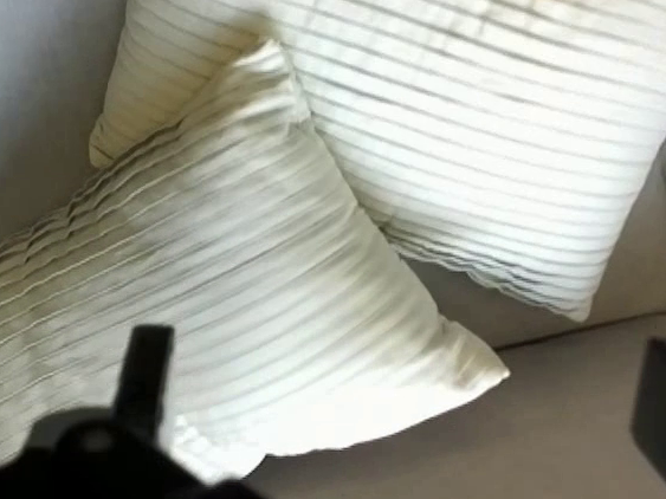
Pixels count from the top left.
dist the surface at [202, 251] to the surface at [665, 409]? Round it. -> 41 centimetres
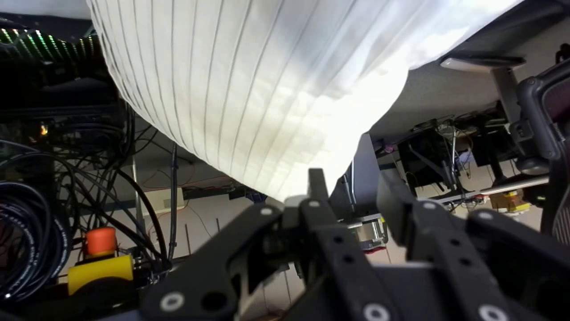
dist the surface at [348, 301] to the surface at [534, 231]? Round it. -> 9 centimetres
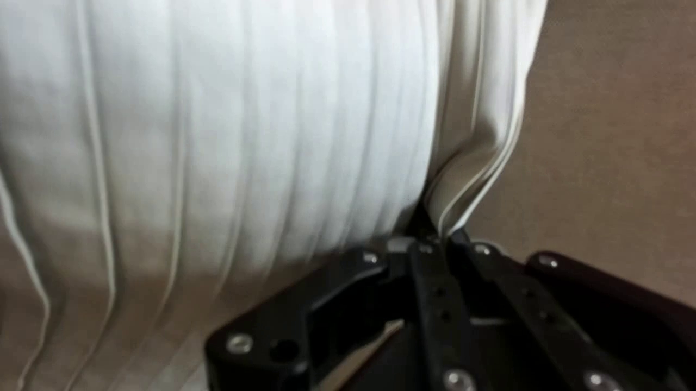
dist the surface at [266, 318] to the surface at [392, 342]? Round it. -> 3 centimetres
